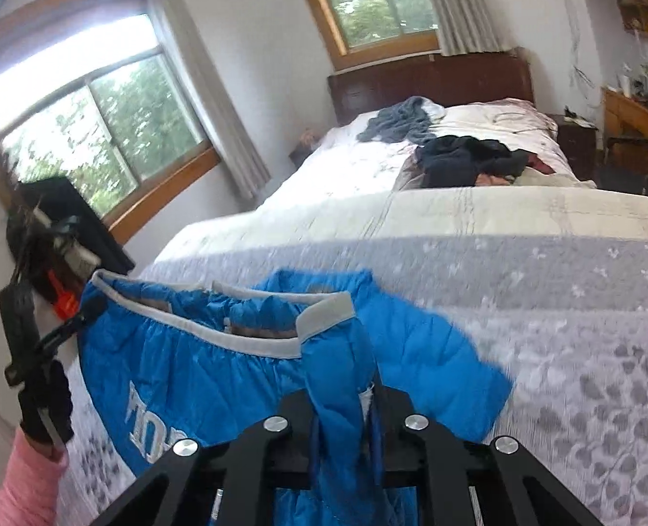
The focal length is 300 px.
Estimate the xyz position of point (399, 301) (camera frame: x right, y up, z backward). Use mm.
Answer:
(92, -47, -351)

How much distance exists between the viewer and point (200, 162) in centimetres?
198.9

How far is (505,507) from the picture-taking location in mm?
38

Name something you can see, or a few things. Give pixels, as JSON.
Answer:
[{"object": "pink sleeve", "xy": [17, 502]}, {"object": "jacket", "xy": [190, 362]}]

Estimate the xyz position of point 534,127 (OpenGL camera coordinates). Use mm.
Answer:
(1334, 925, -1417)

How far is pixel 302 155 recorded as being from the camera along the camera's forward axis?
9.018 feet

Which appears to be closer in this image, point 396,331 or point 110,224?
point 396,331

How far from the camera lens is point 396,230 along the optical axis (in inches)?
19.54

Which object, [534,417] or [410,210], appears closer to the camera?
[534,417]

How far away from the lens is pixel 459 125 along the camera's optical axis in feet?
5.671

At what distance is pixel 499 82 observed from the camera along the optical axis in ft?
5.715

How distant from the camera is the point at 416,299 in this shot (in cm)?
36.2

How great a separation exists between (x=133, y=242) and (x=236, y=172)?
931mm

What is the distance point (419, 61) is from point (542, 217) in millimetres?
2291

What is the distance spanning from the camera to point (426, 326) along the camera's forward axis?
299mm

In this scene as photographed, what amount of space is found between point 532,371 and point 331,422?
0.260 metres

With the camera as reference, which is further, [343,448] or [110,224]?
[110,224]

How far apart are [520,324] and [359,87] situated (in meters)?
2.649
